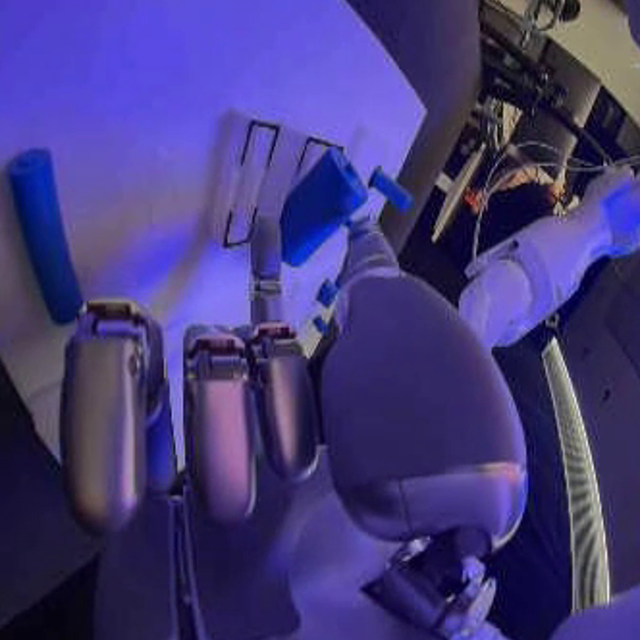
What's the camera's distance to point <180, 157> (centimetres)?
9.0 cm.
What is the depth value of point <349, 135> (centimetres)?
17.5 cm.
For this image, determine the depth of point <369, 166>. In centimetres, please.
22.5 cm.
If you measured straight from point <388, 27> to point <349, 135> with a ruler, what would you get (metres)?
0.072 m.
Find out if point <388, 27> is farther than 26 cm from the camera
No.
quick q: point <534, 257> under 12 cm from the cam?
No.
